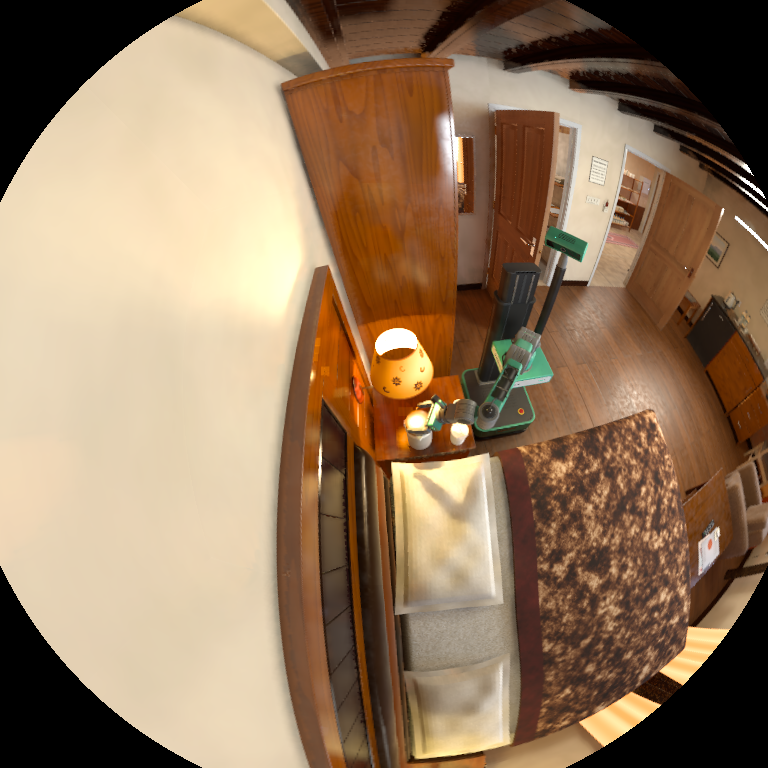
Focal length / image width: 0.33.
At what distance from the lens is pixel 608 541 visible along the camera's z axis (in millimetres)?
740

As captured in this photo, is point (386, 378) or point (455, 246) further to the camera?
point (455, 246)

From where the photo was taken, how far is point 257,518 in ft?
1.091

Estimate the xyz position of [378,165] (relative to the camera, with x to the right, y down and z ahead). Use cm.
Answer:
(-2.1, -84.2, 73.4)

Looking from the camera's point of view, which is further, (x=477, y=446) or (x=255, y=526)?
(x=477, y=446)

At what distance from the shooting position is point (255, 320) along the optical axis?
0.425 meters

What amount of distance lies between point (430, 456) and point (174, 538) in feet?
3.867

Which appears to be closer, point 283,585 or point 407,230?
point 283,585

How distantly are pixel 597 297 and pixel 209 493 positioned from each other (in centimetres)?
399.0

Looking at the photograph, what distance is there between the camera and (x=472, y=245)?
226.4cm

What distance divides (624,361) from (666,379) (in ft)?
2.409

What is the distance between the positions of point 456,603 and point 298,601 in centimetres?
86.4

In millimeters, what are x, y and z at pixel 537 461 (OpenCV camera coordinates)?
(756, 381, 1064)

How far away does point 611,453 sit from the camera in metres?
0.974

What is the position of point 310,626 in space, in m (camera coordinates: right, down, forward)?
(-0.125, 0.411, 0.282)

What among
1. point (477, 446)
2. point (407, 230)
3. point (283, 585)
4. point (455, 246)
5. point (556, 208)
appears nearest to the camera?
point (283, 585)

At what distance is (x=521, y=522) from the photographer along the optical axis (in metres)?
0.927

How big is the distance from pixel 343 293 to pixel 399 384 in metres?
0.665

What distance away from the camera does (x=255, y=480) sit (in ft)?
1.167

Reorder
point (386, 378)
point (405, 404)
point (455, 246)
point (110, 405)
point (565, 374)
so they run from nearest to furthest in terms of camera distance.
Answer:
point (110, 405) → point (386, 378) → point (455, 246) → point (405, 404) → point (565, 374)

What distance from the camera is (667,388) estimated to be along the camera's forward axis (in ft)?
5.228

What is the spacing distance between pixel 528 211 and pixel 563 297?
165.5 centimetres

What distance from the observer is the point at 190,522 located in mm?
202
